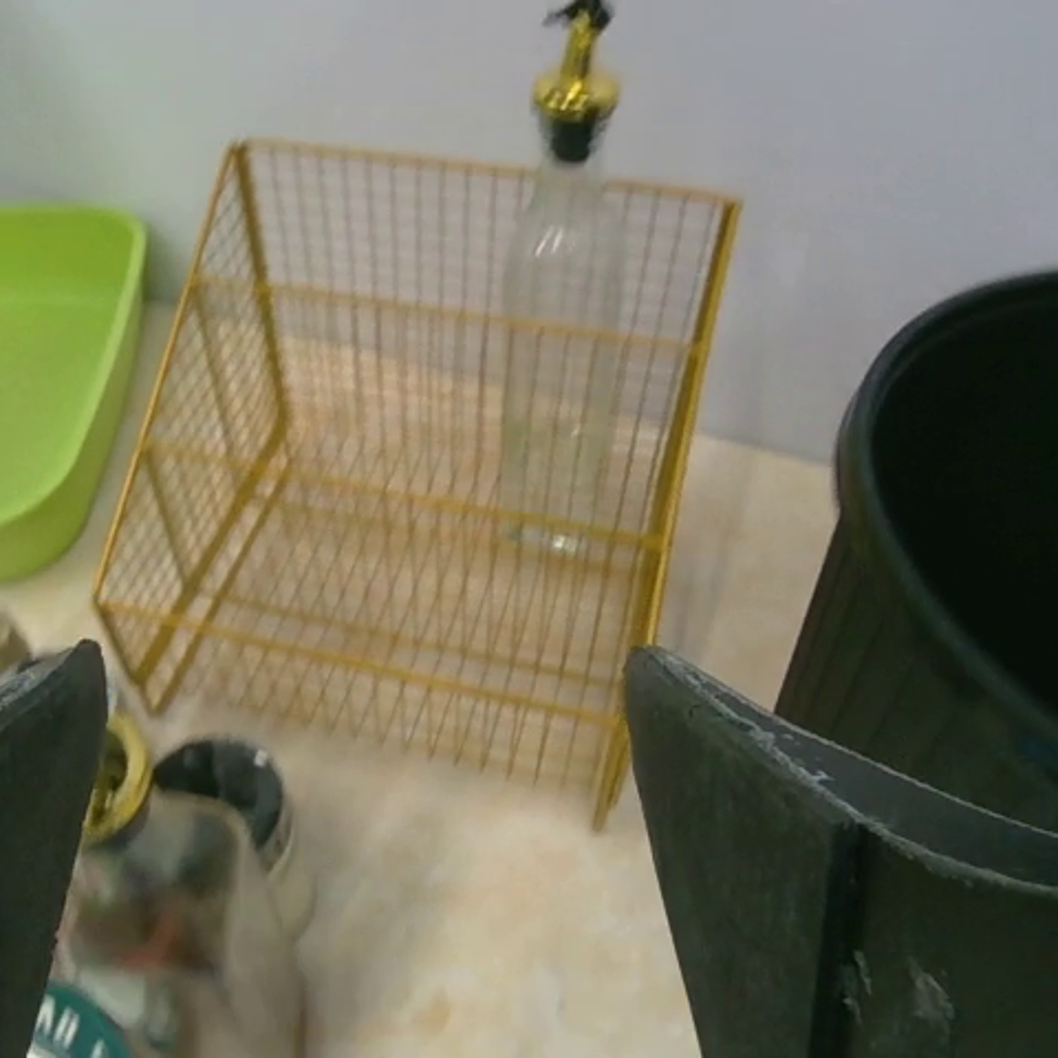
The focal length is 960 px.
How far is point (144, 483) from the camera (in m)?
0.667
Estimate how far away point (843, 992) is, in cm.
8.0
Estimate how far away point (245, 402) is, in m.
0.649
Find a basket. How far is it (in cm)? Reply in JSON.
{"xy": [320, 594], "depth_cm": 59.5}
